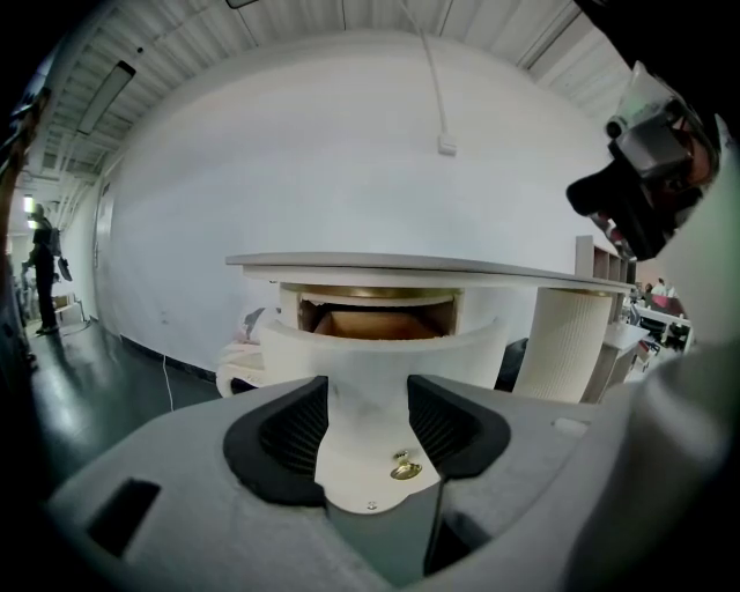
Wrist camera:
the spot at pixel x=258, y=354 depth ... 56 cm
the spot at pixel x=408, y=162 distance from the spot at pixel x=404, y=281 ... 81 cm
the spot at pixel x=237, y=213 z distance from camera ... 70 cm
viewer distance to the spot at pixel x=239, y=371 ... 53 cm
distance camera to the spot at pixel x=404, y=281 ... 14 cm
